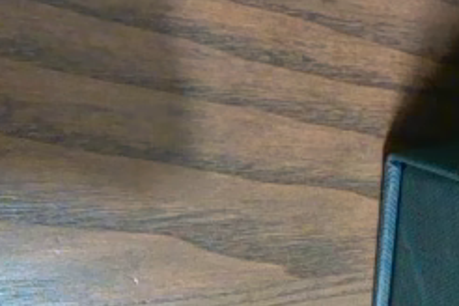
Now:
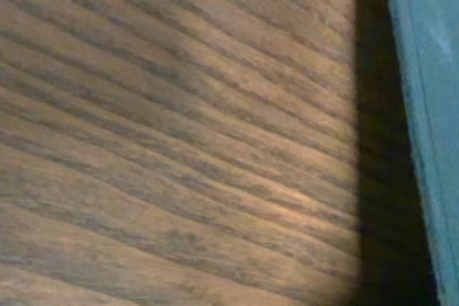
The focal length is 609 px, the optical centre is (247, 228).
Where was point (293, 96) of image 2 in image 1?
out of view
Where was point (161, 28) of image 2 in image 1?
out of view
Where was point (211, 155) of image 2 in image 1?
out of view
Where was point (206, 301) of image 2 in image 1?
out of view
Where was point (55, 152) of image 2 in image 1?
out of view
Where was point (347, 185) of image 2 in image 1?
out of view
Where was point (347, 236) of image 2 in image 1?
out of view
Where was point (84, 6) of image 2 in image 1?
out of view
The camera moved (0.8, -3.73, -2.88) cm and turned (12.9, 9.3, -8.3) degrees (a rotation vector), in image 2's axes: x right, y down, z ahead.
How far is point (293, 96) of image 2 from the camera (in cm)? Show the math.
Same point in image 1: out of view, so can't triangulate
Depth ≈ 16.2 cm
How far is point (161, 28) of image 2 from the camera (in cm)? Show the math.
Same point in image 1: out of view, so can't triangulate
Depth ≈ 13.6 cm
